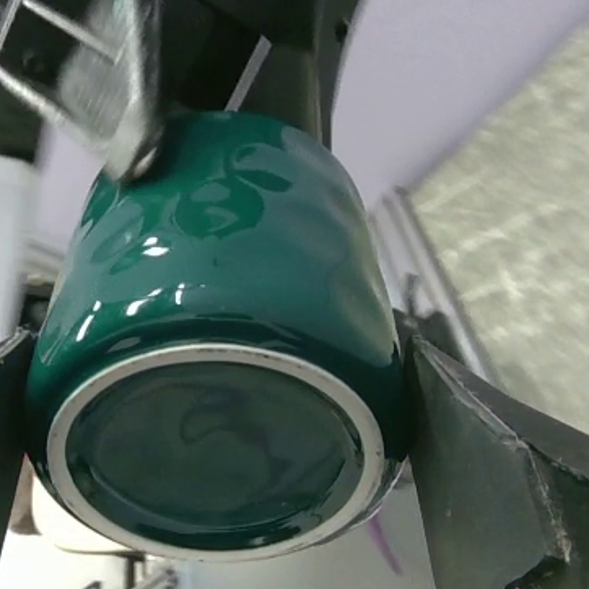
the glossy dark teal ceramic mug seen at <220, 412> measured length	108 mm
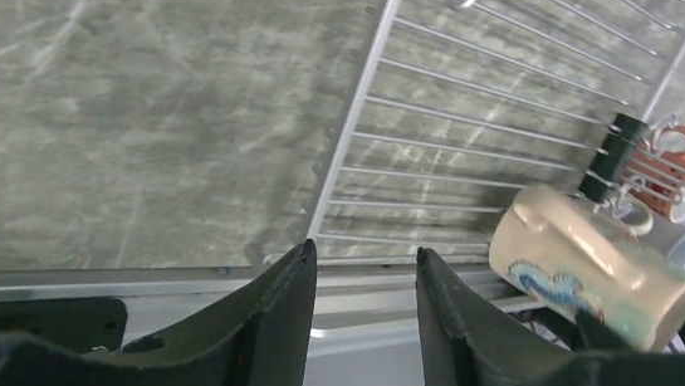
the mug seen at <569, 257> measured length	157 mm
